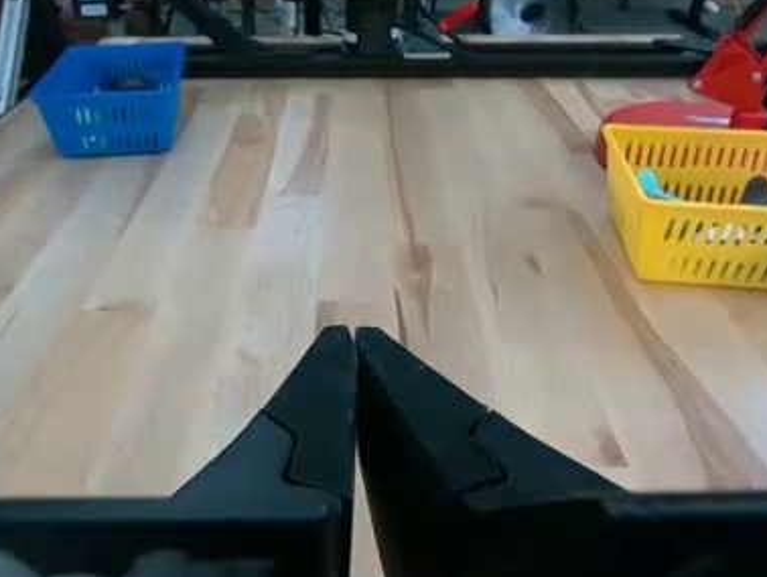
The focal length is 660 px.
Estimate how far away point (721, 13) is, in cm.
450.4
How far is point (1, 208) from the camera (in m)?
0.47
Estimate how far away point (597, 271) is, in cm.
38.8
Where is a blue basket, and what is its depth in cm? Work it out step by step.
Position in the image: (106, 122)
Edge pixels: (35, 102), (179, 98)
Size in pixels = sqrt((179 - 35)**2 + (102 - 98)**2) = 144 px
True size ~ 11.0 cm
Distance from the camera = focal length * true size / size in pixels = 660 * 11.0 / 144 = 50.4 cm
